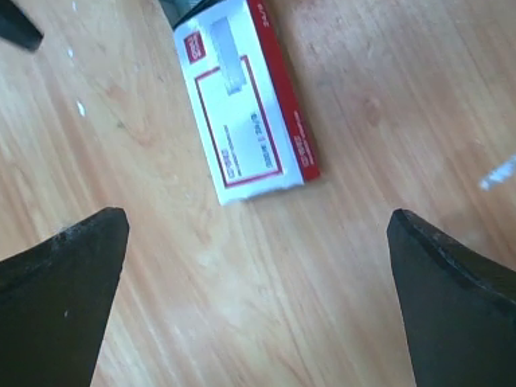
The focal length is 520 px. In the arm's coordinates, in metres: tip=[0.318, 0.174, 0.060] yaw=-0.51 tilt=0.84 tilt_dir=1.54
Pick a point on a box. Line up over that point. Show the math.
Box: pixel (257, 143)
Where the gripper would land: (319, 191)
Gap right in the image ≈ -0.019 m
Gap up in the image ≈ 0.017 m
Image right, in the arm's axes = (cos(yaw), sin(yaw)) = (cos(-0.51), sin(-0.51)) = (0.873, -0.488)
Image up, in the arm's axes = (-sin(yaw), cos(yaw)) = (0.488, 0.873)
Move = gap right × image right + gap up × image up = -0.019 × (0.873, -0.488) + 0.017 × (0.488, 0.873) = (-0.008, 0.024) m
Target = tip + move = (0.318, 0.174) + (-0.008, 0.024) = (0.310, 0.198) m
Length of the move = √((-0.008)² + 0.024²) = 0.025 m
Lined up before the move (within 0.02 m)? 0.025 ≥ 0.02, so no
